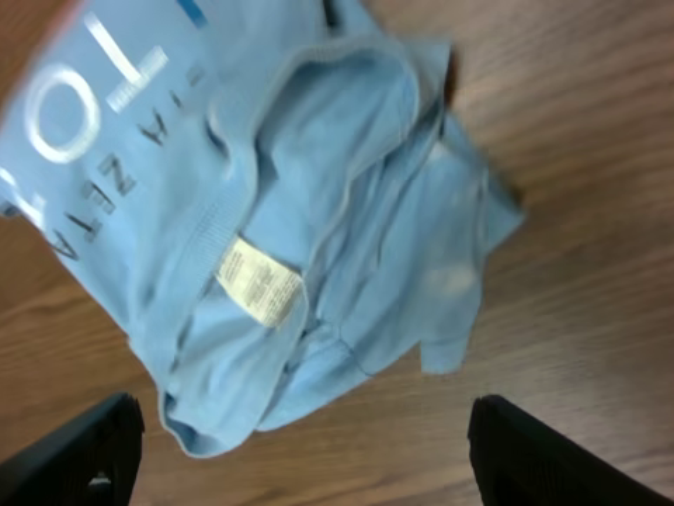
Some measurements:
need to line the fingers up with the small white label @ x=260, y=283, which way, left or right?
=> Left.
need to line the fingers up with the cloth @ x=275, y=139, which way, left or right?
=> Left.
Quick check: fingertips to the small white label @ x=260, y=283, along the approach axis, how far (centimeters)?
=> Roughly 8.8cm.
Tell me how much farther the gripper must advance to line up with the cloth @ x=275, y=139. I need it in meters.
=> Roughly 0.102m.
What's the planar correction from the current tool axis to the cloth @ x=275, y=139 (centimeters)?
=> Left by 1.2cm / up by 3.8cm.
